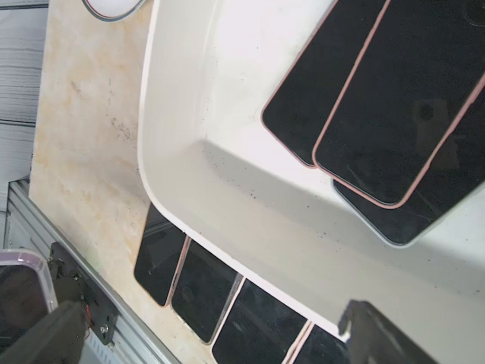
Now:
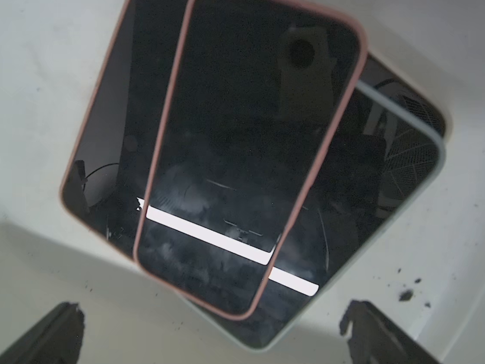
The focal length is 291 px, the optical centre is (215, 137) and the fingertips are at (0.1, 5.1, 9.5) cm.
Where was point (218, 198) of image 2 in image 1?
[391, 107]
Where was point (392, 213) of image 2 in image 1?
out of view
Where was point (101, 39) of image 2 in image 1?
[312, 16]
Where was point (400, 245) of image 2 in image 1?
out of view
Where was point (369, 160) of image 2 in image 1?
out of view
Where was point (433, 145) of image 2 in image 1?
out of view
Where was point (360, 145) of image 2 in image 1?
out of view
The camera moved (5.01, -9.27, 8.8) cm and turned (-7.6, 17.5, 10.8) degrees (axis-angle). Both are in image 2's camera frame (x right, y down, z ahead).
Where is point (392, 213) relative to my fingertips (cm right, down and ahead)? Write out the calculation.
Match in image 1: out of view, so can't triangulate
Depth by eye ≈ 13.4 cm
Right of the camera ≈ 8.2 cm
Down from the camera ≈ 3.3 cm
From the fingertips = (right, down, depth) − fingertips = (8.2, 3.3, 13.4) − (0.1, 5.1, 9.5) = (8.1, -1.8, 3.9) cm
Would closing now pinch that exact spot? no
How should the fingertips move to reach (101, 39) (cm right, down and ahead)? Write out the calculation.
Match in image 1: (312, 16)
Lens distortion: small
Corrected for the turn = (312, 16) rotated by (7.6, -17.5, -10.8) degrees = (195, -34)
Parallax in x = 195 − 101 = 94 px
Pixels from centre = 195 − 215 = -20 px
Depth = (focal length × move right − pixels from centre × move ahead) / parallax = (291 × 5.01 − (-20) × 8.8) / 94 = (1457.91 − (-176)) / 94 = 1633.91 / 94 = 17.4 cm
Right of the camera ≈ -6.8 cm
Down from the camera ≈ -5.5 cm
From the fingertips = (right, down, depth) − fingertips = (-6.8, -5.5, 17.4) − (0.1, 5.1, 9.5) = (-6.9, -10.6, 7.9) cm
Would closing now pinch that exact spot? no
